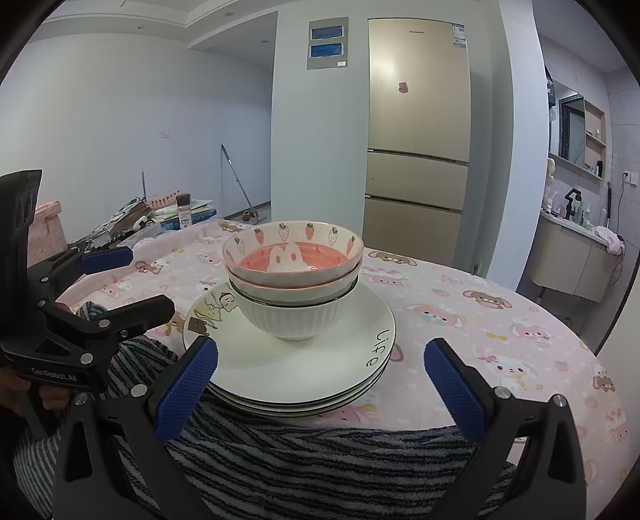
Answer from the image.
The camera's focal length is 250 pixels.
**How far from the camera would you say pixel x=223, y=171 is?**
By my estimate, pixel x=223, y=171 is 2965 mm from the camera.

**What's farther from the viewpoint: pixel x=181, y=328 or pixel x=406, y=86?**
Out of pixel x=181, y=328 and pixel x=406, y=86, the one further from the camera is pixel x=406, y=86.

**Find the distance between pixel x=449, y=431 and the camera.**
The estimated depth of pixel x=449, y=431 from the camera is 117 mm.

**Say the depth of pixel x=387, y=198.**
Pixel x=387, y=198 sits 1207 mm from the camera.

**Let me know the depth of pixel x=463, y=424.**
In camera coordinates, pixel x=463, y=424 has a depth of 64 mm.

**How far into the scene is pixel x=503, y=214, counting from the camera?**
The scene depth at pixel x=503, y=214 is 1021 mm.

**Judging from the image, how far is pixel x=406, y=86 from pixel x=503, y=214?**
The 3D distance between pixel x=406, y=86 and pixel x=503, y=214 comes to 835 mm.

